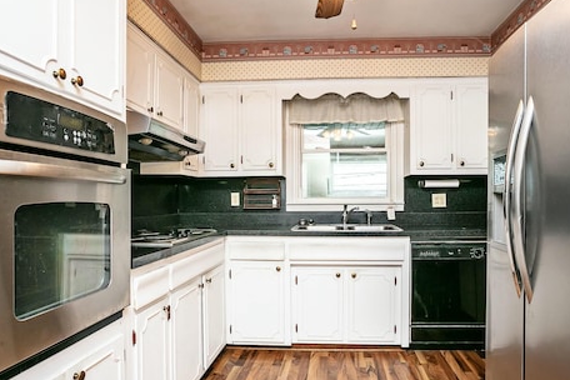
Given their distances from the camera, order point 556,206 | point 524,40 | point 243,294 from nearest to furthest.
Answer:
1. point 556,206
2. point 524,40
3. point 243,294

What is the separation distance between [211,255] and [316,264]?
0.80 metres

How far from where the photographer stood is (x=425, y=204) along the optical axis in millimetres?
3455

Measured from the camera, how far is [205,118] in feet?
11.1

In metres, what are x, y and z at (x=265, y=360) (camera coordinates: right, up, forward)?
(-0.13, -1.23, 2.83)

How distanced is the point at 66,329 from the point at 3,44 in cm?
77

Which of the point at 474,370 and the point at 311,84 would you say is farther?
the point at 311,84

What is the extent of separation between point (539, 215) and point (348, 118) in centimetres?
242

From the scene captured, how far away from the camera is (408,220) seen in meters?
3.47

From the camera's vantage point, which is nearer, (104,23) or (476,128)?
(104,23)

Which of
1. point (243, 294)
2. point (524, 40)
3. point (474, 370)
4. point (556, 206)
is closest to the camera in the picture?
point (556, 206)

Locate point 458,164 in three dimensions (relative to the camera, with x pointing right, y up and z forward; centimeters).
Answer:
(145, 21, 314)

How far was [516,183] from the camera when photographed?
4.17 feet

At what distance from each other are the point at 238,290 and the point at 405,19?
243 centimetres

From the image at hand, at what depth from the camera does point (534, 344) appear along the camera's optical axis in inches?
50.6

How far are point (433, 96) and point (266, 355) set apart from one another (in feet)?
8.04

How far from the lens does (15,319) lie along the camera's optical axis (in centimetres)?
99

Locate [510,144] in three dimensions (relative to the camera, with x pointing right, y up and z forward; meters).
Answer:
(0.81, 0.16, 1.34)

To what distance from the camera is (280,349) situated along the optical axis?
9.89ft

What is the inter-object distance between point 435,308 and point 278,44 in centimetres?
251

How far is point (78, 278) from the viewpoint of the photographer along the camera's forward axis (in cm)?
128

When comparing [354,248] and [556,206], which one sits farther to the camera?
[354,248]

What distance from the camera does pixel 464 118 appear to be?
3.14 meters
